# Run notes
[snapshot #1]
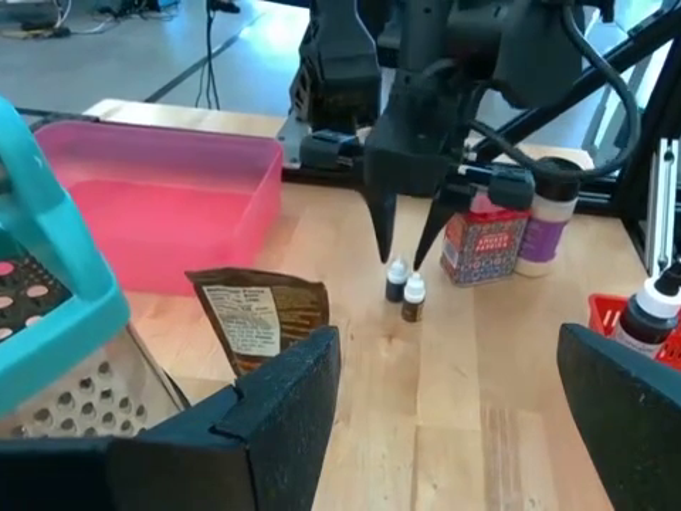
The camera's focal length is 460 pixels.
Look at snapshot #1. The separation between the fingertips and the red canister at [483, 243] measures 31 cm.
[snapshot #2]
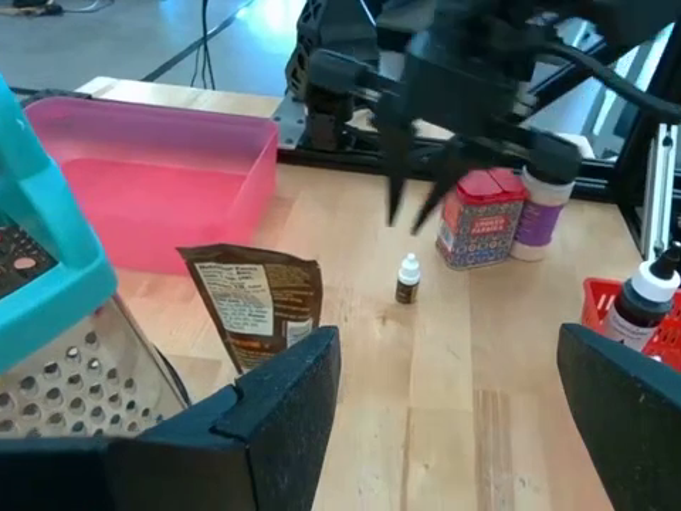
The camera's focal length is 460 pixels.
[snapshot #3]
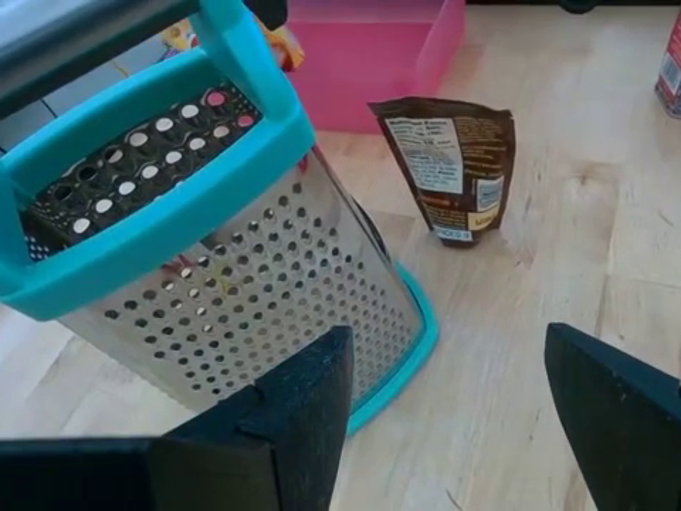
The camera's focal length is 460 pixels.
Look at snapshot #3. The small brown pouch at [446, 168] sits 20 cm from the gripper's fingertips.
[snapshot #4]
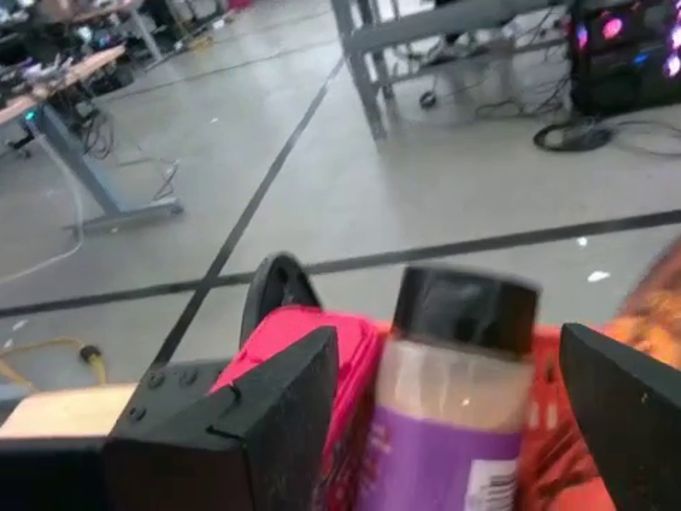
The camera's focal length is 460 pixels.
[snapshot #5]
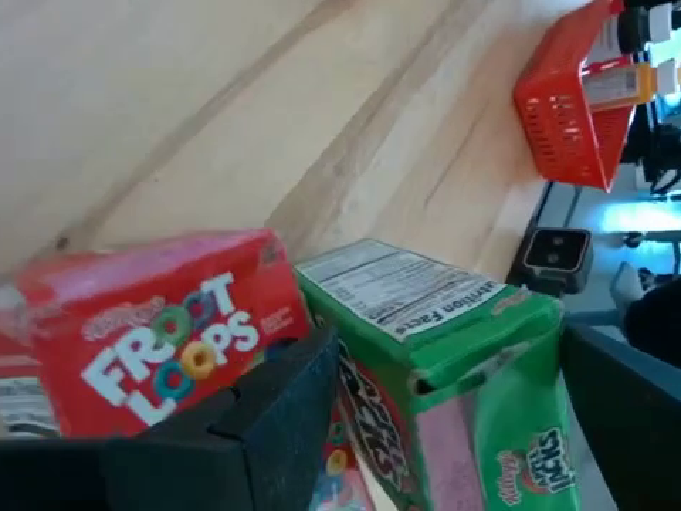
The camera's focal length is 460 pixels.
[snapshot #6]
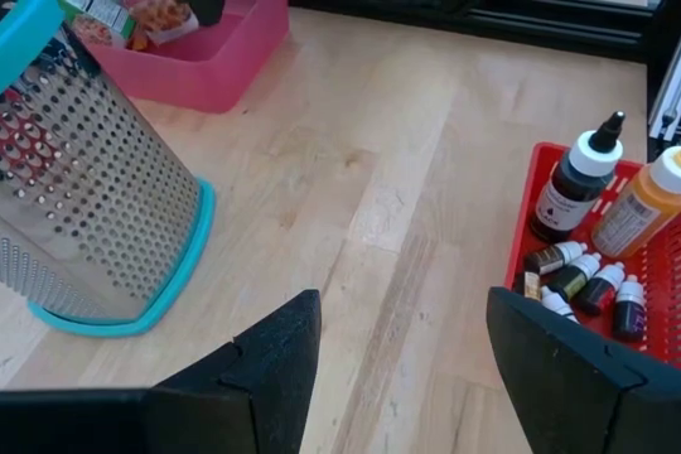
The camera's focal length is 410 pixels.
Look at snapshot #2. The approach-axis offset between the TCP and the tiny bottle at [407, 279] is 26 cm.
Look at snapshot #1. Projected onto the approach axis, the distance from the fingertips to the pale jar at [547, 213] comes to 30 cm.
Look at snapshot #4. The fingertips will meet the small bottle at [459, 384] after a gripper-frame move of 1 cm right, 2 cm down and 2 cm forward.
